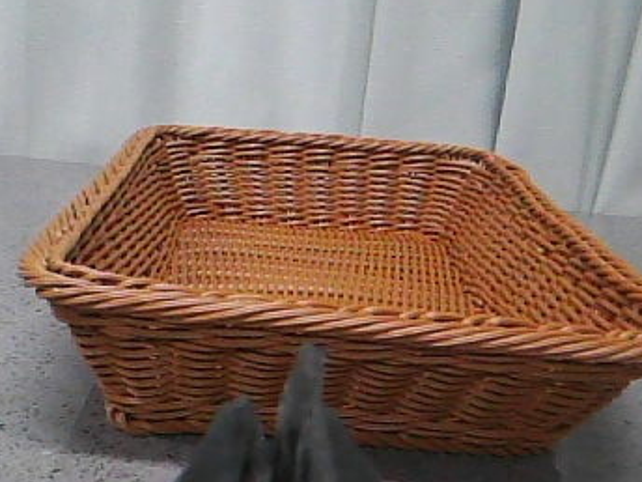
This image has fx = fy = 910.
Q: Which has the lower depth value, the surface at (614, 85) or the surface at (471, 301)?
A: Closer: the surface at (471, 301)
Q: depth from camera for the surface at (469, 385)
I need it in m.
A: The camera is 0.320 metres from the surface at (469, 385).
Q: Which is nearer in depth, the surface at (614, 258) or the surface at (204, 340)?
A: The surface at (204, 340), by the look of it.
